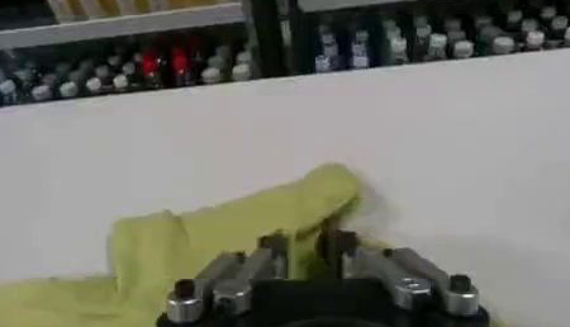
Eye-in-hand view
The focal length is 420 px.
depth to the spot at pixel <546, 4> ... 33.5 inches
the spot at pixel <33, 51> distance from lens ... 40.5 inches
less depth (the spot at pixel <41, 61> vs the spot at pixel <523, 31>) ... The spot at pixel <523, 31>
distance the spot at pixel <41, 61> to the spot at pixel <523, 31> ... 42.7 inches
